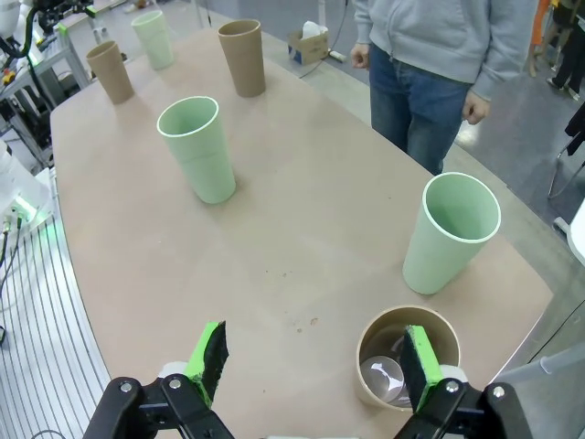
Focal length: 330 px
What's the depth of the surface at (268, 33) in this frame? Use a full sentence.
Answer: Along the camera's viewing axis, the surface at (268, 33) is 272.8 centimetres out.
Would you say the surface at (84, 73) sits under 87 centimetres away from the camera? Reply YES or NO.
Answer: NO
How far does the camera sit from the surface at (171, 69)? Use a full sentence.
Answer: The surface at (171, 69) lies at roughly 80.1 centimetres from the camera.
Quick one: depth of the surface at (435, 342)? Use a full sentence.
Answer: The surface at (435, 342) has a depth from the camera of 25.4 centimetres.
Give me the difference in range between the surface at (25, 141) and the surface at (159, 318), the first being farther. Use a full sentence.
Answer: The distance from the camera to the surface at (25, 141) exceeds that to the surface at (159, 318) by 127.9 centimetres.
